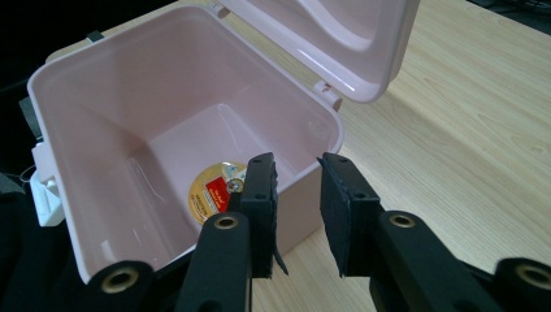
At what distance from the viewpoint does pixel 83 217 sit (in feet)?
0.524

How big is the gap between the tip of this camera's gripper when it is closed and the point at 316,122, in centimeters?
8.9

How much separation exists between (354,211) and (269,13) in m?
0.195

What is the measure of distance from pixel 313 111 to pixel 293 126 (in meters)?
0.047

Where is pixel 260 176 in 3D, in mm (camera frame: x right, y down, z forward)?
(-4, 6, 87)

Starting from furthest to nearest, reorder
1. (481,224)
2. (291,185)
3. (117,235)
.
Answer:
(481,224), (117,235), (291,185)

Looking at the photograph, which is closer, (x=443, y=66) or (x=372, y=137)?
(x=372, y=137)

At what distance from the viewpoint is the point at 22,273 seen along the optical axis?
0.242m

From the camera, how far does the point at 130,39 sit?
253 mm

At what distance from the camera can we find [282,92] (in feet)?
0.708

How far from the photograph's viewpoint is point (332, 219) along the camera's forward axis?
0.279ft

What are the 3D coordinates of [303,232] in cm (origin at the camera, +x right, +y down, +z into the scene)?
(2.4, 6.4, 23.6)

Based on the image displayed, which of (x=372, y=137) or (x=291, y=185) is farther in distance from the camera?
(x=372, y=137)

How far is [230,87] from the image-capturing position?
331 mm

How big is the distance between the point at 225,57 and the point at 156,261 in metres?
0.204

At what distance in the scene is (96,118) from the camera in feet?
0.902

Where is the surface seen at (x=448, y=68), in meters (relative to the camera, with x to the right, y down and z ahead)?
(0.223, -0.112, 0.359)

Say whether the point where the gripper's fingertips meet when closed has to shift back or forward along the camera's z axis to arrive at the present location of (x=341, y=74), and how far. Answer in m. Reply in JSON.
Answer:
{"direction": "forward", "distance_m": 0.069}

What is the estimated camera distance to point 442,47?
38.2 cm

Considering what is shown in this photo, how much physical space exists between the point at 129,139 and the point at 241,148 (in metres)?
0.127

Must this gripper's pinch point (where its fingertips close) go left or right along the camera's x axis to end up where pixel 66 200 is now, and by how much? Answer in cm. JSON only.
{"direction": "left", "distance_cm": 12.2}

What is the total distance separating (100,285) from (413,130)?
322 mm

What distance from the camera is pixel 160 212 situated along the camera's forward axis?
283 mm

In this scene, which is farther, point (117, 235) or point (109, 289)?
point (117, 235)

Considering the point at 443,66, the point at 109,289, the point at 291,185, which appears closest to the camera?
the point at 109,289

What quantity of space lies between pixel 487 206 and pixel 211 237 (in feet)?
0.938

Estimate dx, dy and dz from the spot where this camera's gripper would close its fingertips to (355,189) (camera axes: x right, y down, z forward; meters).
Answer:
(0.013, 0.003, -0.036)
